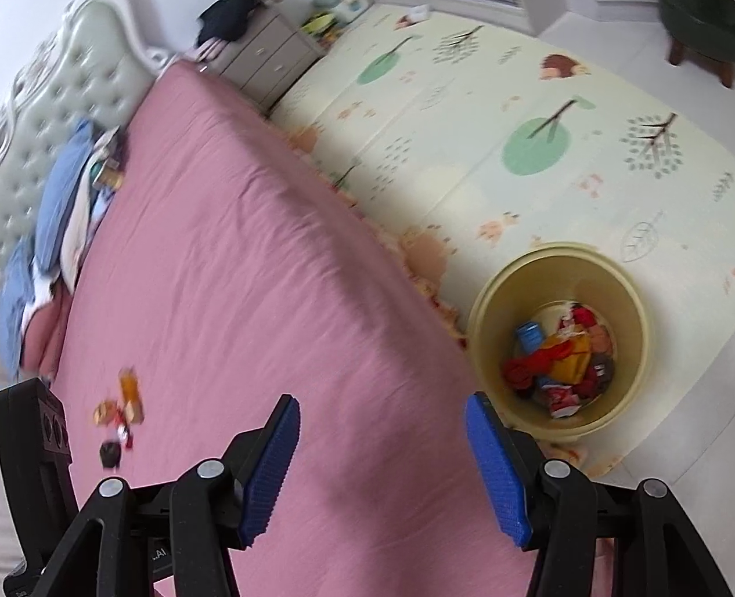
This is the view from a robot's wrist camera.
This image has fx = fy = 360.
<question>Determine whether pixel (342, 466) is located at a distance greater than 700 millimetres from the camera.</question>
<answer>No</answer>
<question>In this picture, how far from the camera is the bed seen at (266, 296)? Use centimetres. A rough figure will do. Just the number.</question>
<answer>42</answer>
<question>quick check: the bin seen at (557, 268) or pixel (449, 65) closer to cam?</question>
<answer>bin seen at (557, 268)</answer>
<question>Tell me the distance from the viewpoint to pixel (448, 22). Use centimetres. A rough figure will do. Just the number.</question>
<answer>108</answer>
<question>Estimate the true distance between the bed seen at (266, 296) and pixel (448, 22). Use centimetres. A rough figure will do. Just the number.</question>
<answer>136</answer>
